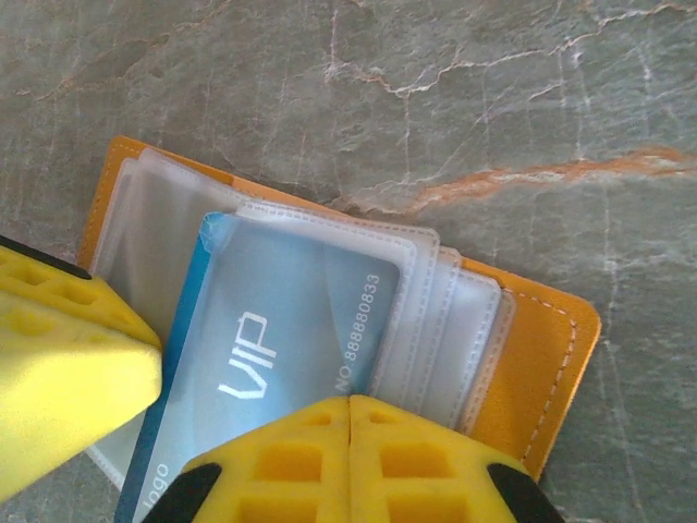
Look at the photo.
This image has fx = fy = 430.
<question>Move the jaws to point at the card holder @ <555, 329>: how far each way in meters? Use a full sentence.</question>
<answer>The lateral and vertical move bringing the gripper in line with the card holder @ <555, 329> is 0.038 metres to the right and 0.025 metres up.</answer>
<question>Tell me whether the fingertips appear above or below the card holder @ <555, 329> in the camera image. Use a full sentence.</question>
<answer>In the camera image, the fingertips are below the card holder @ <555, 329>.</answer>
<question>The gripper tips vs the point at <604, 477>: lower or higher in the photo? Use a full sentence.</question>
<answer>In the photo, the gripper tips appear higher than the point at <604, 477>.</answer>
